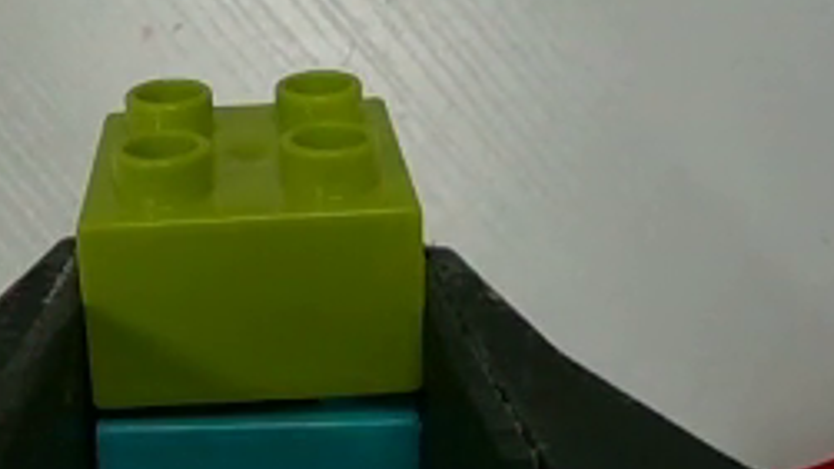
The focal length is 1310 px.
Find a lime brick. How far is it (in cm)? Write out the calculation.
Location: (247, 227)
Opposite edges: (78, 250), (419, 228)
Span in pixels = sqrt((419 - 78)^2 + (250 - 228)^2) = 342 px
True span ≈ 3.1 cm
Depth = focal length * true span / span in pixels = 1310 * 3.1 / 342 = 11.9 cm
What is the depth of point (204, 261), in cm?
12.0
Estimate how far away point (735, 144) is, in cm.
31.3
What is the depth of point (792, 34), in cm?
31.9
